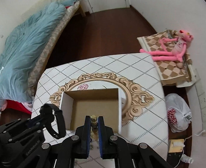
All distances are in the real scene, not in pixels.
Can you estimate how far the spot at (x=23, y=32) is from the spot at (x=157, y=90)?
About 2125 millimetres.

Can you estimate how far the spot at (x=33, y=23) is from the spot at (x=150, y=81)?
About 1920 millimetres.

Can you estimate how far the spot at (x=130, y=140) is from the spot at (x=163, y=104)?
About 163 millimetres.

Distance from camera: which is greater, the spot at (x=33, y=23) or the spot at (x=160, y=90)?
The spot at (x=33, y=23).

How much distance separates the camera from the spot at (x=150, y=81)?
About 321 millimetres.

